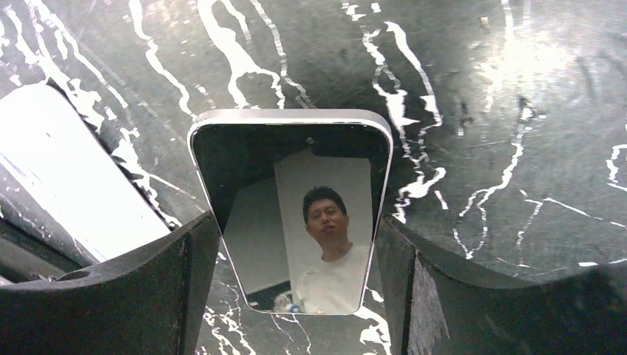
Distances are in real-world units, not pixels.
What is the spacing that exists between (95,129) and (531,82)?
0.209 meters

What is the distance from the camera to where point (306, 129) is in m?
0.108

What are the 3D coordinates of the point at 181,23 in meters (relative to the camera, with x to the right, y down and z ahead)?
(-0.055, -0.065, 0.131)

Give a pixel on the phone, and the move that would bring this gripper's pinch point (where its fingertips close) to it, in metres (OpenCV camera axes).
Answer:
(292, 214), offset (-0.001, -0.003, -0.014)

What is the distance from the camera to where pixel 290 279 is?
0.168m

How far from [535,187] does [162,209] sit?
7.93 inches

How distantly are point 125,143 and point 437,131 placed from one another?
163 millimetres

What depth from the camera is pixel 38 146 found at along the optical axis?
198mm

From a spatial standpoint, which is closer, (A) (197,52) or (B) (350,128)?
(B) (350,128)

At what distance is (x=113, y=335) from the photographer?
0.220 feet

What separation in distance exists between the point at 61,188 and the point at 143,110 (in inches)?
4.29

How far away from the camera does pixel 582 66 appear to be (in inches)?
4.15

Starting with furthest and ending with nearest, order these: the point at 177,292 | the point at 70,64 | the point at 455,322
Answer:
1. the point at 70,64
2. the point at 177,292
3. the point at 455,322

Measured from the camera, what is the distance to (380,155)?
0.370 feet

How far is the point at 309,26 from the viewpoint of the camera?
0.120 meters

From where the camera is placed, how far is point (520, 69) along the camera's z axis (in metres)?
0.110

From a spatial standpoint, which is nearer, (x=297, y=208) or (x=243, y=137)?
(x=243, y=137)

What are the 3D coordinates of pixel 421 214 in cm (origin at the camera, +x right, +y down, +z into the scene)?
(5.2, 1.6, 15.4)
